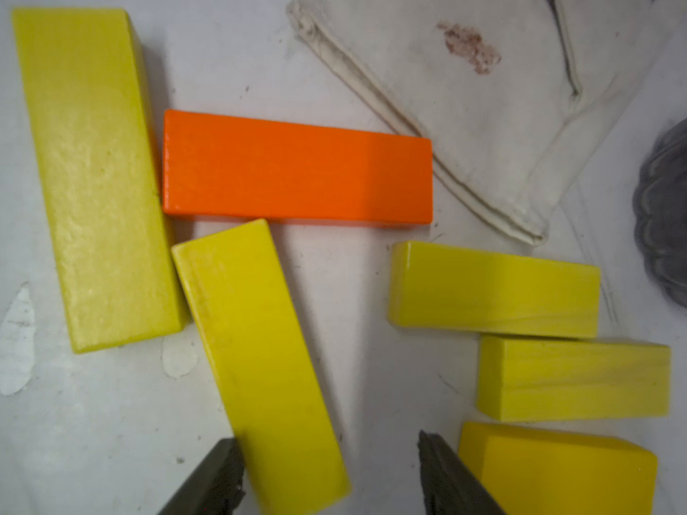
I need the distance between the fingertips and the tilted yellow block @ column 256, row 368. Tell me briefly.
Looks like 3.3 centimetres.
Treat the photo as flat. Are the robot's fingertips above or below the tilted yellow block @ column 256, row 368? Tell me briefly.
In the photo, the robot's fingertips are below the tilted yellow block @ column 256, row 368.
